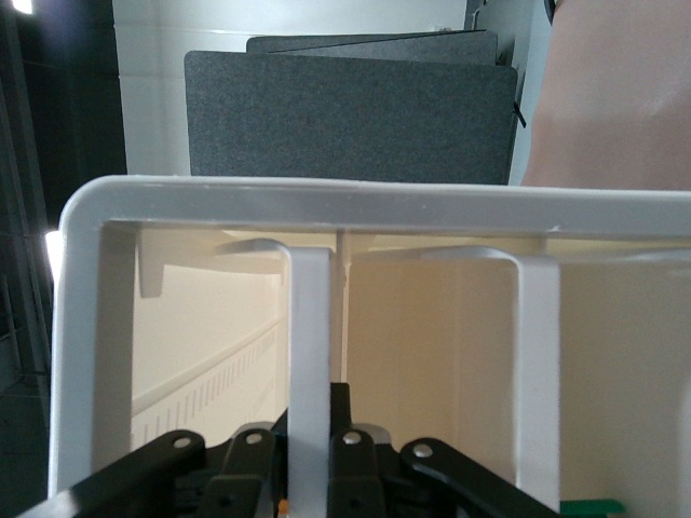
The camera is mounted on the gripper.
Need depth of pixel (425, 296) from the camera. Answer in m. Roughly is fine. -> About 0.22 meters
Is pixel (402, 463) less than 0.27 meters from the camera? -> Yep
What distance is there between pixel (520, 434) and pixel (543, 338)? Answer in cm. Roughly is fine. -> About 3 centimeters
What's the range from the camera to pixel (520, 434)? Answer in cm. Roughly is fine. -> About 12 centimeters
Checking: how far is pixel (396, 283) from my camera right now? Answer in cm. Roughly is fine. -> About 23 centimeters
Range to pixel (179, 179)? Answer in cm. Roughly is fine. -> About 12 centimeters
